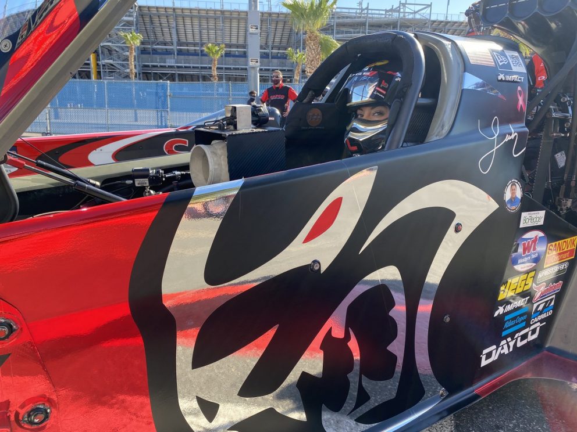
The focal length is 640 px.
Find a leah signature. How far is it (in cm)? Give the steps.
Position in the image: (497, 145)
Endpoints: (483, 173), (509, 123)
Size in the image = √((509 − 483)² + (173 − 123)²) = 56 px
Physical size ≈ 15.6 cm
Depth = focal length × physical size / size in the image = 640 × 15.6 / 56 = 178.3 cm
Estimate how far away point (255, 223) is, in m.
1.433
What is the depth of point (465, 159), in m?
1.688
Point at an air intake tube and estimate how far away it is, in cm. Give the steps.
Position in the image: (209, 164)
Endpoints: (202, 185), (217, 141)
Size in the image = √((217 − 202)² + (185 − 141)²) = 46 px
Physical size ≈ 13.1 cm
Depth = focal length × physical size / size in the image = 640 × 13.1 / 46 = 182.3 cm
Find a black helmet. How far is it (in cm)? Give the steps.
Position in the image: (370, 105)
Endpoints: (359, 153), (380, 61)
Size in the image = √((380 − 359)² + (153 − 61)²) = 94 px
Physical size ≈ 31.0 cm
Depth = focal length × physical size / size in the image = 640 × 31.0 / 94 = 211.1 cm
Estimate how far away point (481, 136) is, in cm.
172.8
